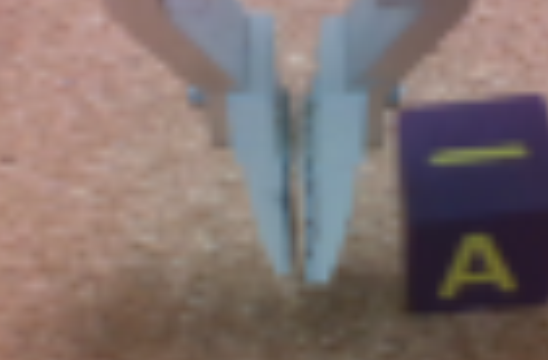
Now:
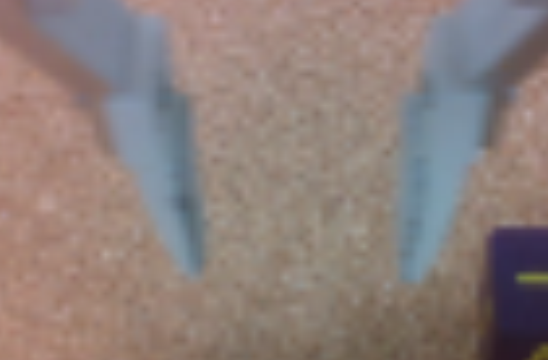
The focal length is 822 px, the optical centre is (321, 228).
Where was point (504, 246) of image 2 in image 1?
moved
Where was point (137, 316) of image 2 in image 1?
hidden
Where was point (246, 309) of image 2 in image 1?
hidden
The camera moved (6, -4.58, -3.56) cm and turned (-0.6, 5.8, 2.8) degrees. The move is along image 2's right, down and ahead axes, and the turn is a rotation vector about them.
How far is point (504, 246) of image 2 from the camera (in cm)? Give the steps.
Match in image 1: it moved, so can't triangulate
Depth by eye ≈ 22.8 cm
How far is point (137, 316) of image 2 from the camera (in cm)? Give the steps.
Match in image 1: hidden, so can't triangulate
Depth by eye ≈ 26.1 cm
